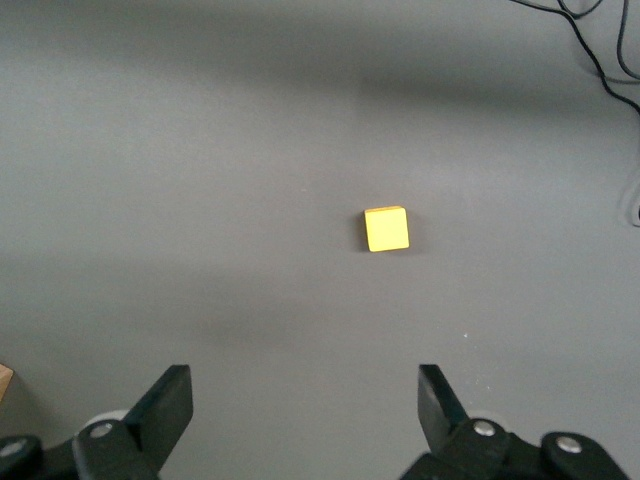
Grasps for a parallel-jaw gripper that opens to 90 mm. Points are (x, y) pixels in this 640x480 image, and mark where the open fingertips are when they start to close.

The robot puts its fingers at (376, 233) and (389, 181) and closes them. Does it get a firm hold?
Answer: No

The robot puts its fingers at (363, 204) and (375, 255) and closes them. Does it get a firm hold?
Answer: Yes

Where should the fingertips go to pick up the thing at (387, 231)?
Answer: [[358, 230], [411, 224]]

